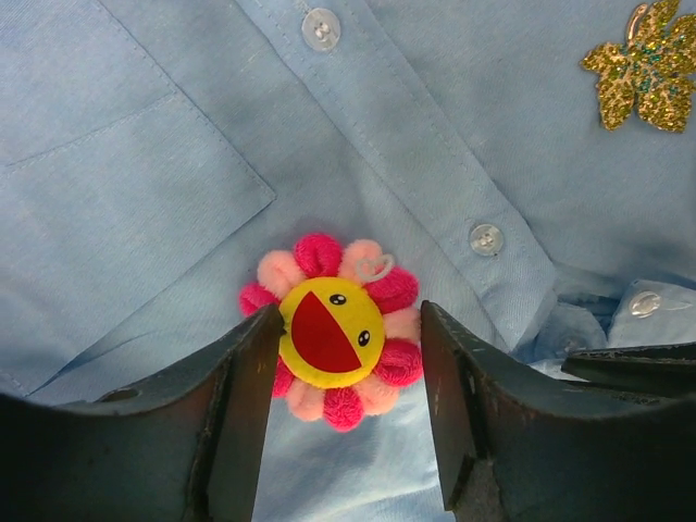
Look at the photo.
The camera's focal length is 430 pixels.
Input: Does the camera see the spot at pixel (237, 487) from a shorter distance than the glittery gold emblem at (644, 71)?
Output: Yes.
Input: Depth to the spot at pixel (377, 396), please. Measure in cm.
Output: 15.5
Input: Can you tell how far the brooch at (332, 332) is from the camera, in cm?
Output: 14.8
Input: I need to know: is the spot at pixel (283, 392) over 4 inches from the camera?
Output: Yes.
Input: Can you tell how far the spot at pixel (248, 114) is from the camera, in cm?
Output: 13.5
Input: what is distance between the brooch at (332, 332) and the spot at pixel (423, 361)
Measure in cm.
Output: 3.3
